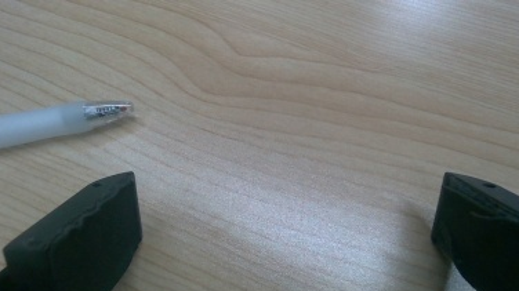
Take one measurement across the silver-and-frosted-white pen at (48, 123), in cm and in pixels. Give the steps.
Actual size: about 1.1 cm
Opposite edges: (46, 107), (51, 137)
Size in the image = sqrt((51 - 46)^2 + (137 - 107)^2) = 30 px
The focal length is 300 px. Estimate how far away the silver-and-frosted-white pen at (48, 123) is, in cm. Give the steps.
Distance from the camera = focal length * actual size / size in the image = 300 * 1.1 / 30 = 11.0 cm
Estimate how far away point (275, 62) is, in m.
0.13
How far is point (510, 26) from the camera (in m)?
0.14
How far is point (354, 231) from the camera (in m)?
0.10
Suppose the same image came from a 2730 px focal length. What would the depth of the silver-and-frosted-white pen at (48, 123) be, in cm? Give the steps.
Distance from the camera = focal length * actual size / size in the image = 2730 * 1.1 / 30 = 100.1 cm
